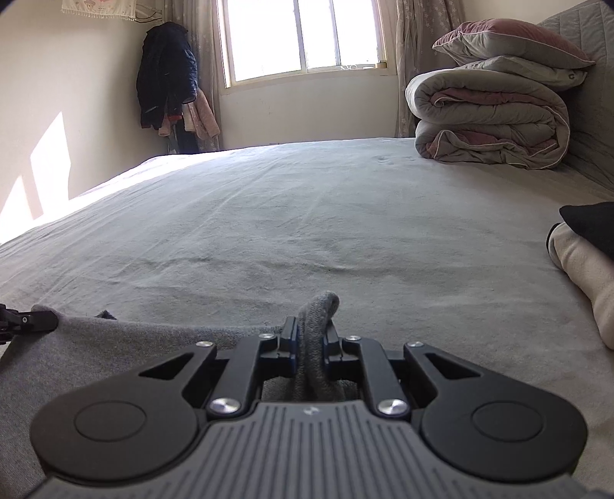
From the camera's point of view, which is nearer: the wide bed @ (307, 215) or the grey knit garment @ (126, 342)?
Of the two, the wide bed @ (307, 215) and the grey knit garment @ (126, 342), the one nearest the camera is the grey knit garment.
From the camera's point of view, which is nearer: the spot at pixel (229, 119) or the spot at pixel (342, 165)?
Of the two, the spot at pixel (229, 119) and the spot at pixel (342, 165), the one nearest the camera is the spot at pixel (342, 165).
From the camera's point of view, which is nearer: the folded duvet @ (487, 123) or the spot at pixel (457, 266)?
Of the two, the folded duvet @ (487, 123) and the spot at pixel (457, 266), the one nearest the camera is the spot at pixel (457, 266).
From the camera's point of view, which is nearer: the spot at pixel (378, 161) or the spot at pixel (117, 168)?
Of the two, the spot at pixel (378, 161) and the spot at pixel (117, 168), the one nearest the camera is the spot at pixel (378, 161).
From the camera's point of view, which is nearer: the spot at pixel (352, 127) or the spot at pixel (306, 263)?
Of the two, the spot at pixel (352, 127) and the spot at pixel (306, 263), the one nearest the camera is the spot at pixel (306, 263).
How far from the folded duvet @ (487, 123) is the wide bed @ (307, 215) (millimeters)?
Measured in 3D, the distance from the wide bed @ (307, 215) to the folded duvet @ (487, 123) is 587 millimetres.
